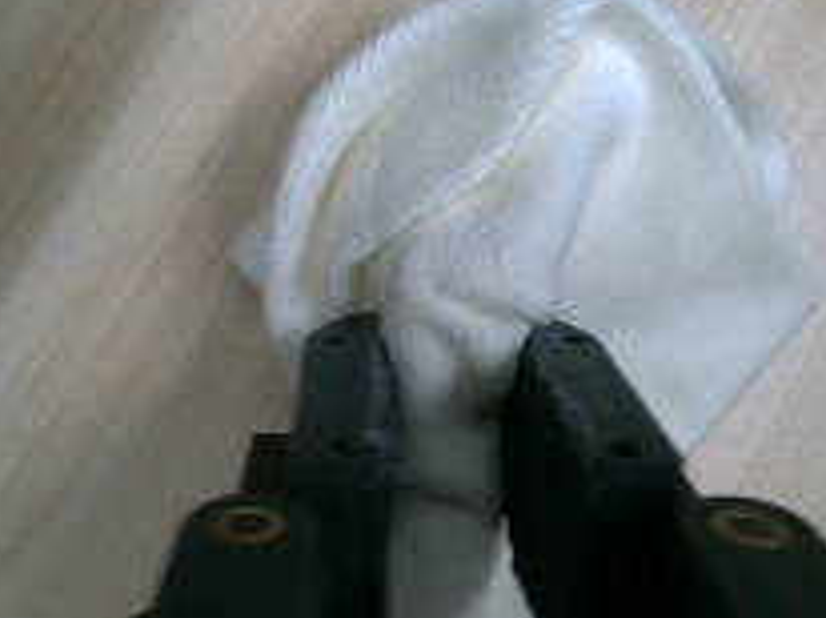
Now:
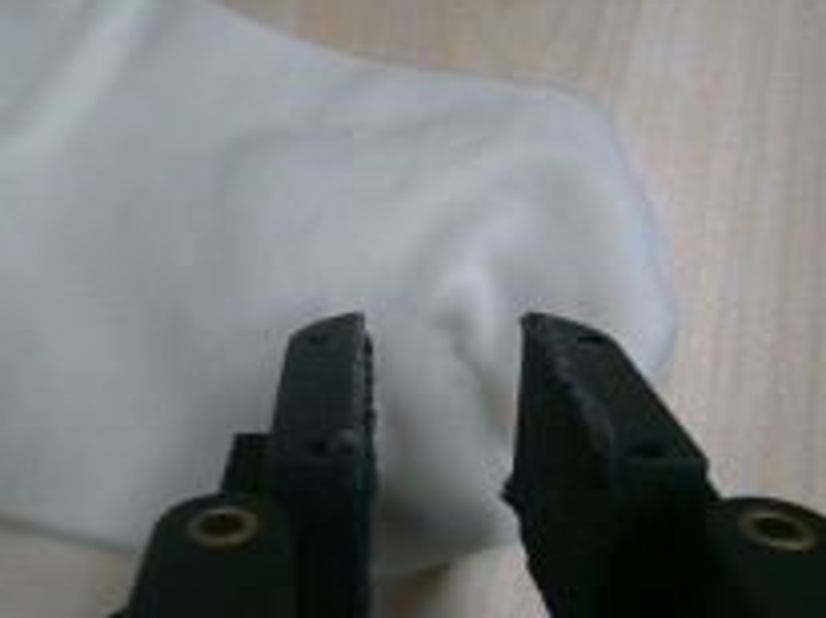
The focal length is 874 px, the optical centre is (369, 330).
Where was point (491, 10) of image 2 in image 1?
out of view
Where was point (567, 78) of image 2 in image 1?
out of view
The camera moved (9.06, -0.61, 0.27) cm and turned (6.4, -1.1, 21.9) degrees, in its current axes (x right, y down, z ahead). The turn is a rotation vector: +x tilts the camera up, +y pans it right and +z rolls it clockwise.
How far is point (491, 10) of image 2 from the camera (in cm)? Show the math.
In image 1: out of view, so can't triangulate
Depth ≈ 14.9 cm
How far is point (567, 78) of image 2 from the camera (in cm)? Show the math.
In image 1: out of view, so can't triangulate
Depth ≈ 14.7 cm
